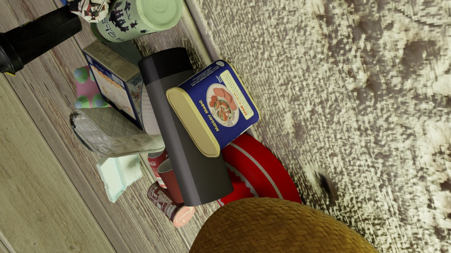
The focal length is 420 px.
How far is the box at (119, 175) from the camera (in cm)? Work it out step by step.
Opposite edges: (113, 157), (113, 203)
Physical size ≈ 13.2 cm
Size in the image = 203 − 157 = 46 px
Distance from the camera = focal length × physical size / size in the image = 420 × 13.2 / 46 = 120.5 cm
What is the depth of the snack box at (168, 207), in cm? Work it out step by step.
Opposite edges: (147, 191), (190, 220)
Physical size ≈ 13.8 cm
Size in the image = √((190 − 147)² + (220 − 191)²) = 52 px
Distance from the camera = focal length × physical size / size in the image = 420 × 13.8 / 52 = 111.5 cm
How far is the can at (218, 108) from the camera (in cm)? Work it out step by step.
Opposite edges: (194, 74), (234, 139)
Physical size ≈ 11.2 cm
Size in the image = √((234 − 194)² + (139 − 74)²) = 76 px
Distance from the camera = focal length × physical size / size in the image = 420 × 11.2 / 76 = 61.9 cm
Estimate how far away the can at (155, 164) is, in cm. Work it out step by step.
Opposite edges: (156, 152), (165, 188)
Physical size ≈ 9.1 cm
Size in the image = √((165 − 156)² + (188 − 152)²) = 37 px
Distance from the camera = focal length × physical size / size in the image = 420 × 9.1 / 37 = 103.3 cm
